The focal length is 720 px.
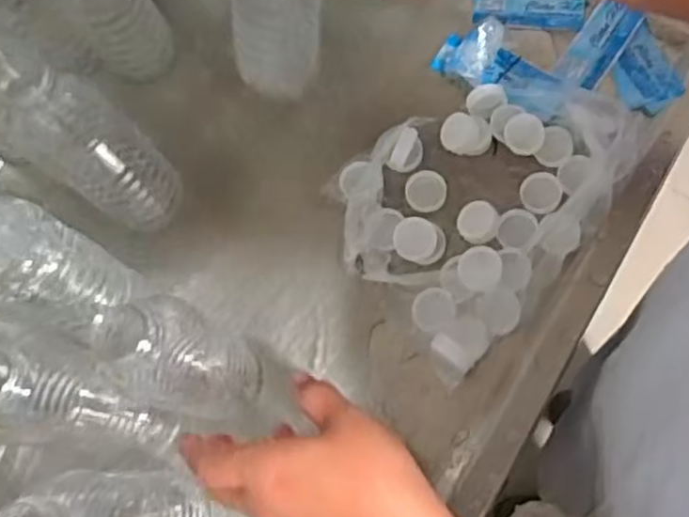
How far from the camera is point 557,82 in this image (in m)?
0.55

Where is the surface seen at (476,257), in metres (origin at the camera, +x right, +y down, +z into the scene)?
(0.095, -0.001, 0.508)

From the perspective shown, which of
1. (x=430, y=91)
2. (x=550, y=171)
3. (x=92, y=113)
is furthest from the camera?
(x=430, y=91)

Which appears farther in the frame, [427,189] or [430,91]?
[430,91]

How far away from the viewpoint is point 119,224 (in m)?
0.56

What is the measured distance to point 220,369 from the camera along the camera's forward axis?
532mm

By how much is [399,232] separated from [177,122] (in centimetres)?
24.4

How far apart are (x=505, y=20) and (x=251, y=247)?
0.28m

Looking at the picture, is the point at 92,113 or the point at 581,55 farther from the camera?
the point at 581,55

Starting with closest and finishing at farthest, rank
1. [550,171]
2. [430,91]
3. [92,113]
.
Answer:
[92,113]
[550,171]
[430,91]

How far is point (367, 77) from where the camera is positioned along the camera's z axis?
635 millimetres

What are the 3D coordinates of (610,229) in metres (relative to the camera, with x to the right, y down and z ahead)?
(0.198, -0.021, 0.510)

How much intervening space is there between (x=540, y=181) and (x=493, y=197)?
1.47 inches

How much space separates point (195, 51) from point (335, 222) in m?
0.38

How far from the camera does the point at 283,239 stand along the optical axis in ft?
1.86

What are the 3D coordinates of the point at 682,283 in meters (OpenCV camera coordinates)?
(0.171, 0.013, 0.341)

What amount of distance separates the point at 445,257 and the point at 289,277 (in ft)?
0.38

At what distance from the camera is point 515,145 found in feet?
1.75

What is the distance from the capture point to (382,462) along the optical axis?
36.0cm

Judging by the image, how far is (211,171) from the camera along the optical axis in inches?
25.99

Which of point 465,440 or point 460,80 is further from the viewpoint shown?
point 460,80

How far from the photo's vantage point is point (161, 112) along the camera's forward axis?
652 millimetres

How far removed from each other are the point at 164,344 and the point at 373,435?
21.9 centimetres
